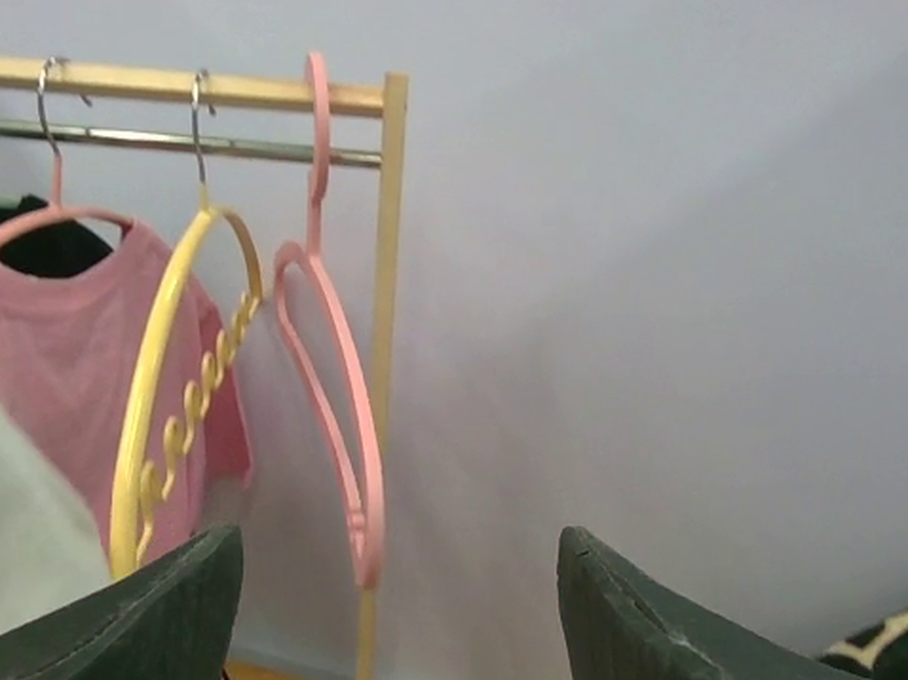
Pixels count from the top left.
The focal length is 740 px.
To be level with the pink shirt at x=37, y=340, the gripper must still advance 239mm.
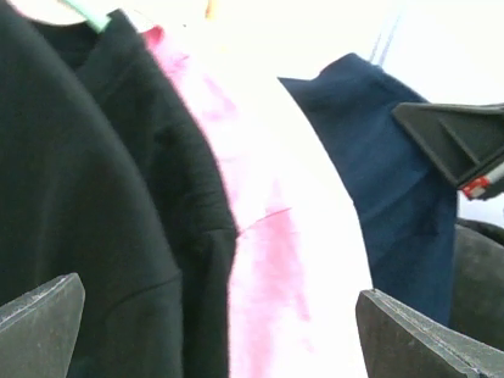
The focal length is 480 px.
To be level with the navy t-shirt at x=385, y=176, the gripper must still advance 220mm.
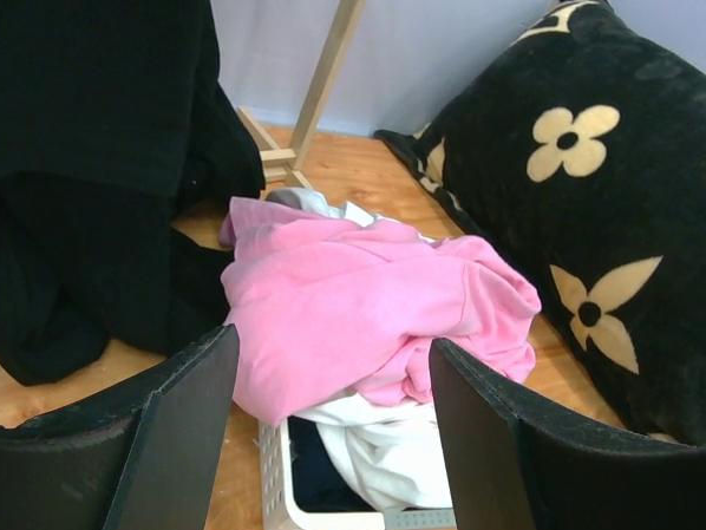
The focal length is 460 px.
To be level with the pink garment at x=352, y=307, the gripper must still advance 92mm.
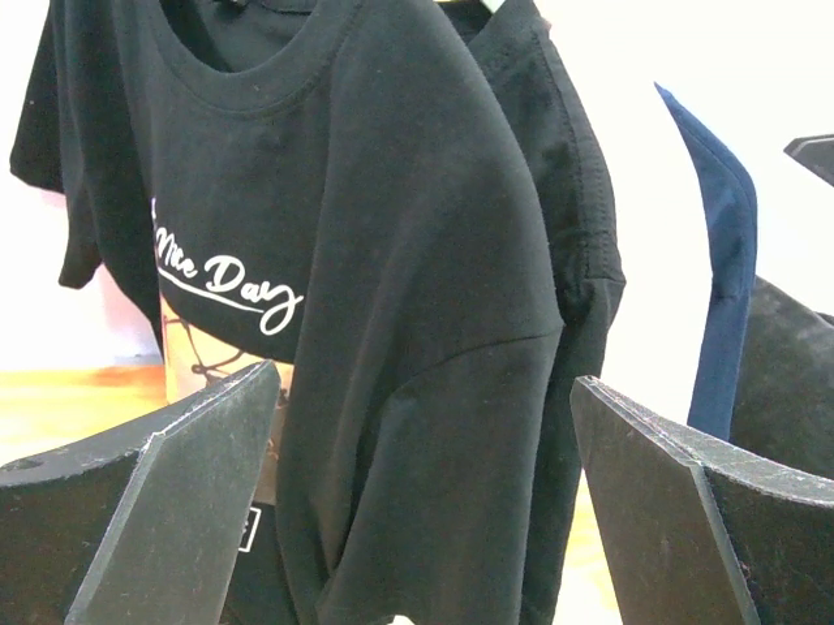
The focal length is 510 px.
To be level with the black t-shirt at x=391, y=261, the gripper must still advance 66mm.
